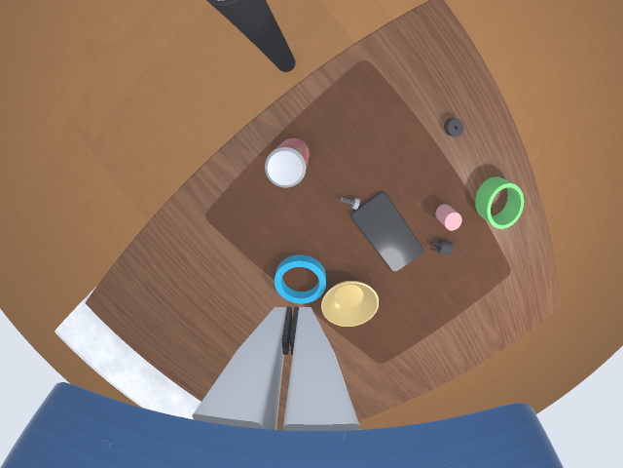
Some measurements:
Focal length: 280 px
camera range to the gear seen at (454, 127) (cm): 42.8
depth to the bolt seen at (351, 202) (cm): 49.5
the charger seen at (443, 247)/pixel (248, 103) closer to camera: charger seen at (443, 247)
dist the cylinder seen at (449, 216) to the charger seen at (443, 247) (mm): 74
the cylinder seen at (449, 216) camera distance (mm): 466
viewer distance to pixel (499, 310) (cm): 61.5
